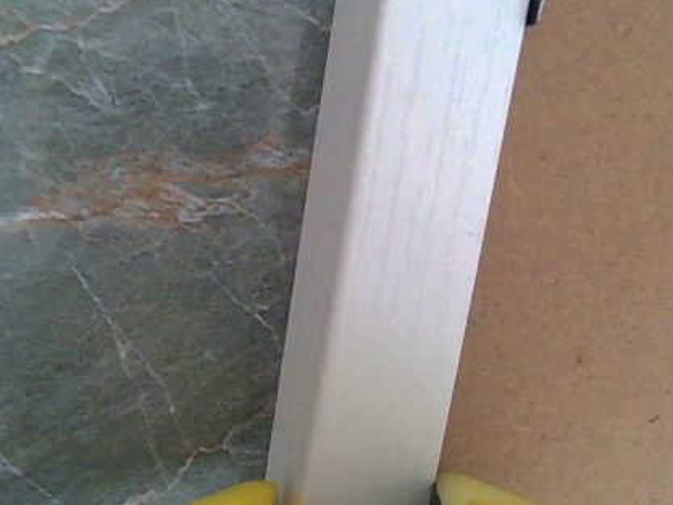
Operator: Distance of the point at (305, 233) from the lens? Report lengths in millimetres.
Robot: 96 millimetres.
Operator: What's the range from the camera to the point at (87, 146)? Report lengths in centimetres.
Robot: 9 centimetres.
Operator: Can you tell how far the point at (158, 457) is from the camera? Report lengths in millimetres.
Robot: 101 millimetres.
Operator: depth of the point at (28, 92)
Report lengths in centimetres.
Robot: 9 centimetres.
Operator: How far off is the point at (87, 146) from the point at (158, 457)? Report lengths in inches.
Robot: 2 inches.
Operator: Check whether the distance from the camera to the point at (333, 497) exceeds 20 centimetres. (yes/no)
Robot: No.
